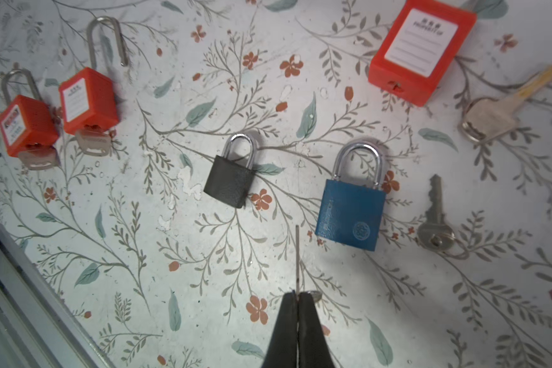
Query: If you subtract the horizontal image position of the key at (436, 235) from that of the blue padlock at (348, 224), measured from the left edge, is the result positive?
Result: No
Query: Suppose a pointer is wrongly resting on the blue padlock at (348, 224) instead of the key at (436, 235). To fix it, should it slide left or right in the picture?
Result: Right
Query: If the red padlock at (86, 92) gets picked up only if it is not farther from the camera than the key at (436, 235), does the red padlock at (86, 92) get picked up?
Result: No
